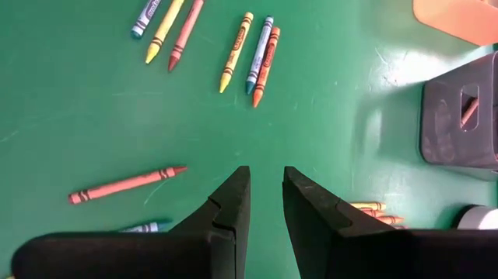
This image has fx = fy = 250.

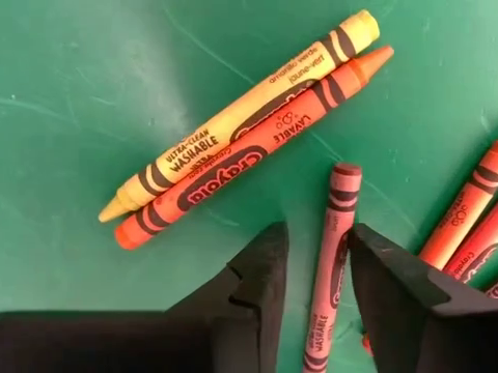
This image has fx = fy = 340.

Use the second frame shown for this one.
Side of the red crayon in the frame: right.
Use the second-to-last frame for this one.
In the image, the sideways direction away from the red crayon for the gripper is right.
